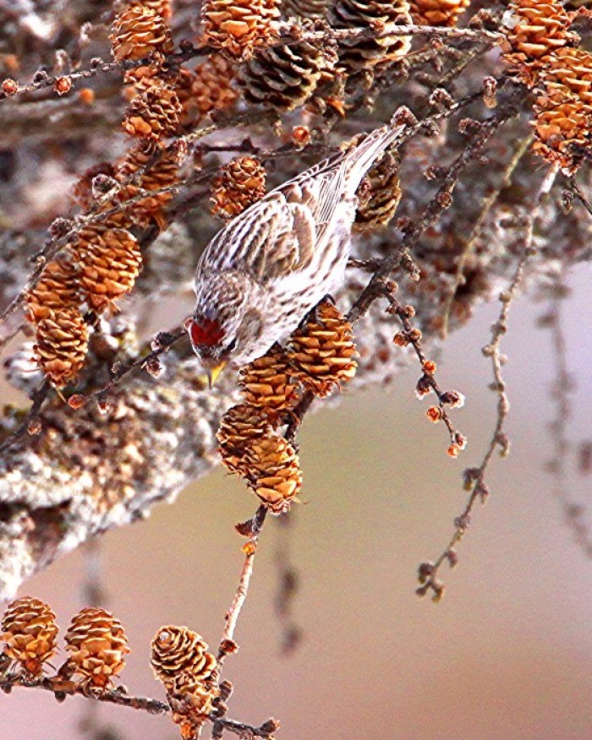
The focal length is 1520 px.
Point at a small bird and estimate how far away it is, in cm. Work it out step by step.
Location: (278, 258)
Edges: (200, 359), (385, 126)
Span in pixels = √((385 − 200)² + (359 − 126)²) = 298 px
Actual span ≈ 10.1 cm
Distance = focal length × actual span / span in pixels = 1520 × 10.1 / 298 = 51.5 cm
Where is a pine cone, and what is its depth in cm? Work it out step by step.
Location: (286, 74)
Edges: (243, 90), (337, 55)
Span in pixels = √((337 − 243)² + (90 − 55)²) = 100 px
Actual span ≈ 3.0 cm
Distance = focal length × actual span / span in pixels = 1520 × 3.0 / 100 = 45.6 cm
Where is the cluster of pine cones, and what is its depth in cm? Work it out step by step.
Location: (276, 402)
Edges: (246, 481), (332, 304)
Span in pixels = √((332 − 246)² + (481 − 304)²) = 197 px
Actual span ≈ 5.8 cm
Distance = focal length × actual span / span in pixels = 1520 × 5.8 / 197 = 44.8 cm
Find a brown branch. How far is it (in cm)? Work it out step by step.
Location: (504, 406)
Edges: (440, 599), (551, 170)
Span in pixels = √((551 − 440)² + (599 − 170)²) = 443 px
Actual span ≈ 13.6 cm
Distance = focal length × actual span / span in pixels = 1520 × 13.6 / 443 = 46.7 cm
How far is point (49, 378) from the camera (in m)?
0.45
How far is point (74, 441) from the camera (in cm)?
54.8
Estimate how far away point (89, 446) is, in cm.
55.0
